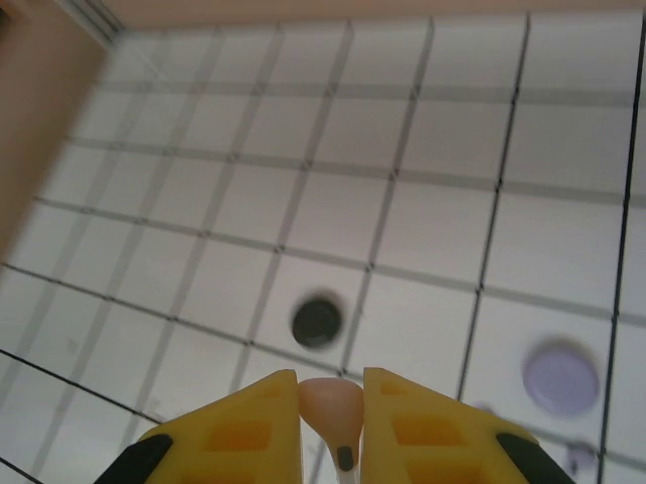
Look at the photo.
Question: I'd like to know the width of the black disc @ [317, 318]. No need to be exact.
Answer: In reality, the black disc @ [317, 318] is 2 in wide.

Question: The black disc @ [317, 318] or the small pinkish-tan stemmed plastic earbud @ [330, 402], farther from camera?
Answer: Comparing the black disc @ [317, 318] with the small pinkish-tan stemmed plastic earbud @ [330, 402], the object at greater depth is the black disc.

